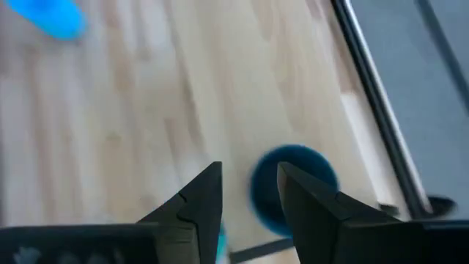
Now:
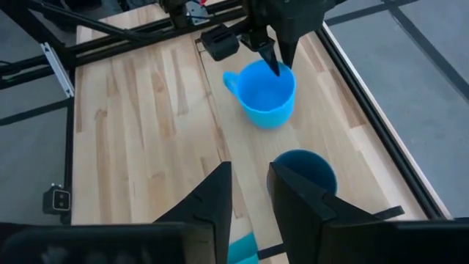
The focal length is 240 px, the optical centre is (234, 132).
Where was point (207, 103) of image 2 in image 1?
[174, 50]
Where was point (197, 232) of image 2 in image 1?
on the gripper
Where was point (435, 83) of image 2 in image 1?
[418, 39]
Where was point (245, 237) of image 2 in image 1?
hidden
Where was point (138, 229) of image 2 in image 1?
on the gripper
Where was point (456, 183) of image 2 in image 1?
[414, 142]
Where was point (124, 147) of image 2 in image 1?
[66, 99]
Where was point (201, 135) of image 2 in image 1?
[166, 90]
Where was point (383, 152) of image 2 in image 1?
[372, 123]
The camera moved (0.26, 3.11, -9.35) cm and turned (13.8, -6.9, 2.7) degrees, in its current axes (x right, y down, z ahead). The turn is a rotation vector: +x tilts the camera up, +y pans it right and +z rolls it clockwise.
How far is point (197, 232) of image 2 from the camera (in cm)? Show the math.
Same point in image 1: it moves with the camera, so can't triangulate
Estimated depth: about 3.6 cm
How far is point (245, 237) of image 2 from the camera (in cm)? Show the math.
Same point in image 1: hidden, so can't triangulate
Estimated depth: about 48.3 cm
